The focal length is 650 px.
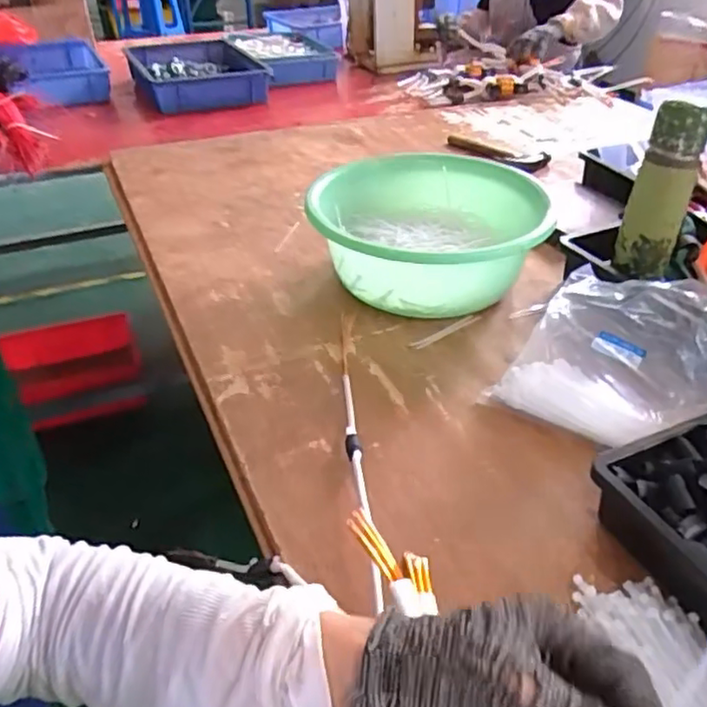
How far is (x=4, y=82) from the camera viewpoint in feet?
4.32

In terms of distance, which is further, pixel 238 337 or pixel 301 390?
pixel 238 337

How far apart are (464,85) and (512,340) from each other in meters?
1.02

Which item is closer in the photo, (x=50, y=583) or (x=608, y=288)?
(x=50, y=583)

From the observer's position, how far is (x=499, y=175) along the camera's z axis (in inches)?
36.11

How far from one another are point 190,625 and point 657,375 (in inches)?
21.12

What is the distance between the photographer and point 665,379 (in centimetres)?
66.2

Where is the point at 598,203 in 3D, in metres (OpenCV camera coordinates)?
(0.393, -0.240, 1.031)

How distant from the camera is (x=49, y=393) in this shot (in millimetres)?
1744

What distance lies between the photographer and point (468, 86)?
1588 millimetres

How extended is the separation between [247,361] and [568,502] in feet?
1.25

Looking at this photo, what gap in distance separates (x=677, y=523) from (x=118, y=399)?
1.49 metres

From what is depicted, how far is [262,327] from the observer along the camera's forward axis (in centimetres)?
81.2

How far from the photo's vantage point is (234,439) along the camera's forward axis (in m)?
0.66

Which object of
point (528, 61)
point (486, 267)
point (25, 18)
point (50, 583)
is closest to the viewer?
point (50, 583)

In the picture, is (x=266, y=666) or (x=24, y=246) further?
(x=24, y=246)

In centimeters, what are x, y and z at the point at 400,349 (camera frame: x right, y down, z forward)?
(5.6, -0.5, 76.4)

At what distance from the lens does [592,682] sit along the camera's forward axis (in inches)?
10.31

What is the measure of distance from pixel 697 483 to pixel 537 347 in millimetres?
238

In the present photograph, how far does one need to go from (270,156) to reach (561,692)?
1.19 meters

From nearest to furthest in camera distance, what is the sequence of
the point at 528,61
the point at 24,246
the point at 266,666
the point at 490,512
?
the point at 266,666
the point at 490,512
the point at 528,61
the point at 24,246

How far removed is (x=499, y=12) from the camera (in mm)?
2062

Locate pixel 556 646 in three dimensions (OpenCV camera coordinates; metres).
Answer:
(0.085, 0.123, 0.269)
